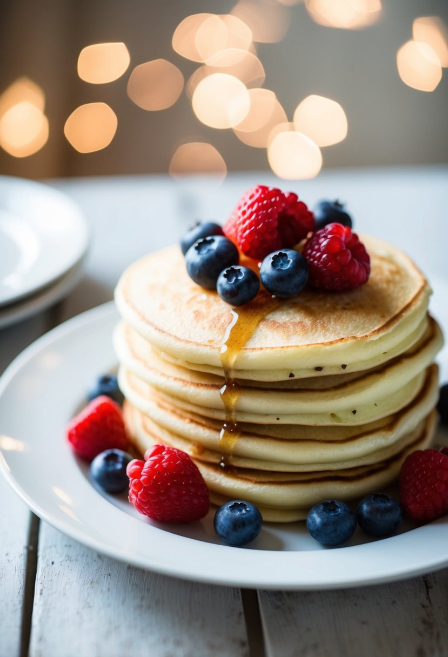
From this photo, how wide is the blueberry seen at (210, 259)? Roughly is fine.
2 cm.
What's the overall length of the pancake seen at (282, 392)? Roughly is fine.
10 cm.
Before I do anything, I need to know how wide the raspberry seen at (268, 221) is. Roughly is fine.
2 cm.
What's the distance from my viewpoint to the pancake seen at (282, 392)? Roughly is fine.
32 cm.
